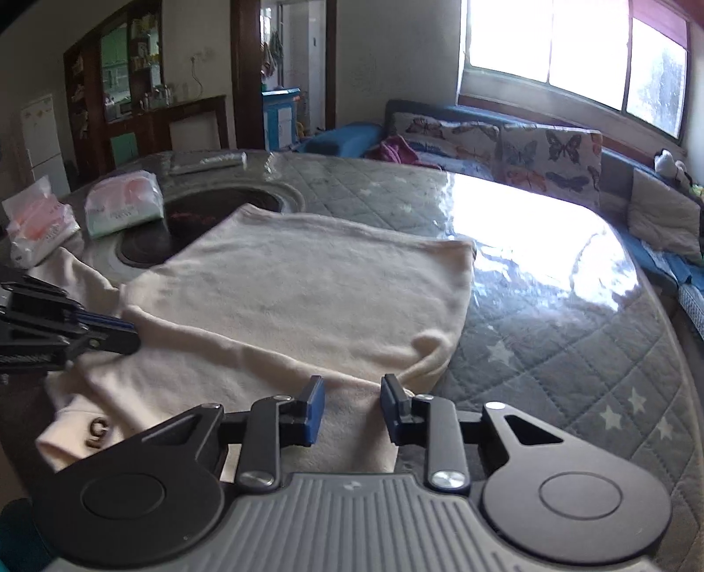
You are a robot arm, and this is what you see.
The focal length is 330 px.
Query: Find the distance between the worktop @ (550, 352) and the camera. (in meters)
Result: Its depth is about 0.216m.
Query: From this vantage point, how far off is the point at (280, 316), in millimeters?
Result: 238mm or so.
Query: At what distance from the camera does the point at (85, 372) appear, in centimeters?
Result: Somewhere near 17.9cm.
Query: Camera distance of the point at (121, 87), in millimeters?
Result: The point at (121, 87) sits about 3027mm away.
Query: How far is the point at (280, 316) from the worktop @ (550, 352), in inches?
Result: About 8.2in apart.
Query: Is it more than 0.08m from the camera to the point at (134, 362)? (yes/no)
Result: Yes
